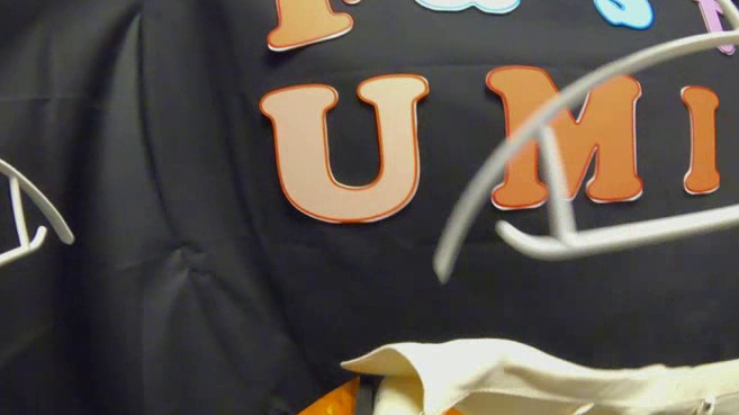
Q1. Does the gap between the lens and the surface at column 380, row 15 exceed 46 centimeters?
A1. Yes

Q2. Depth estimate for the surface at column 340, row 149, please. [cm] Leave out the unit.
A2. 67.9

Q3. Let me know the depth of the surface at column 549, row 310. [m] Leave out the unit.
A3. 0.723

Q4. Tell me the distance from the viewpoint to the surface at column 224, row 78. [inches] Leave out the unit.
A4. 26.4

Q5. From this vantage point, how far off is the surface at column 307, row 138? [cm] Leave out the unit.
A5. 67.0

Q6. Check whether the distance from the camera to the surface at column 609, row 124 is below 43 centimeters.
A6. No

